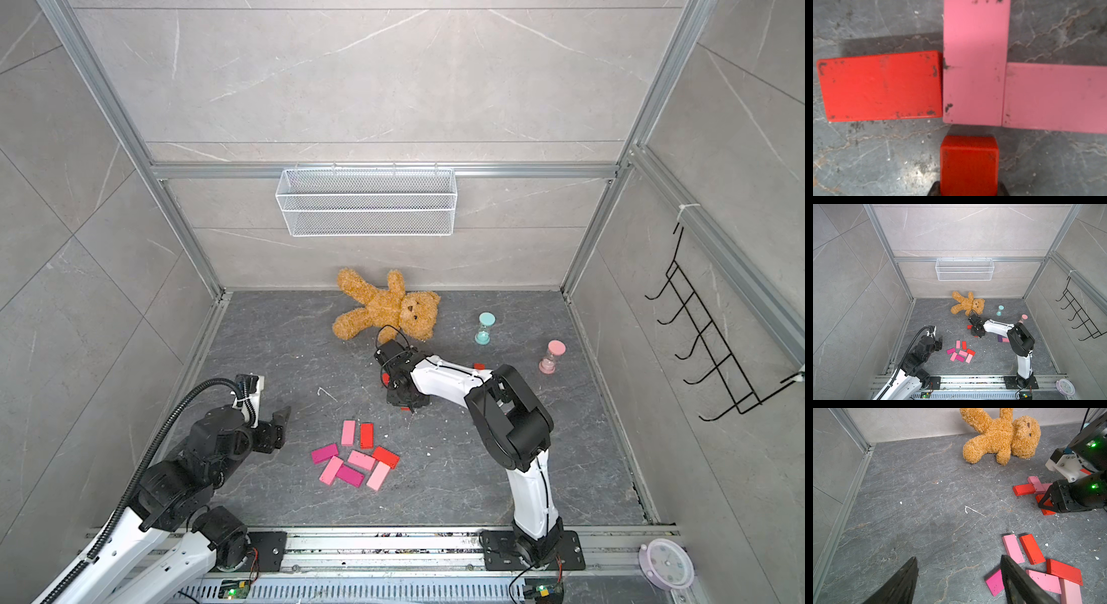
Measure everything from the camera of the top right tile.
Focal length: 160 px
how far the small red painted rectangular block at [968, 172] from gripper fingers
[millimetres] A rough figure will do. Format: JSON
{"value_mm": 21}
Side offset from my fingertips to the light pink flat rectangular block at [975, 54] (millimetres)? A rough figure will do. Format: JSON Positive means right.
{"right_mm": 2}
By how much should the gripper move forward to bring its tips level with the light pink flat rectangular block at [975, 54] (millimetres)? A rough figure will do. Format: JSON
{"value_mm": 11}
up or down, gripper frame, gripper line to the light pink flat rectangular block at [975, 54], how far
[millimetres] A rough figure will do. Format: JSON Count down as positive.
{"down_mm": -72}
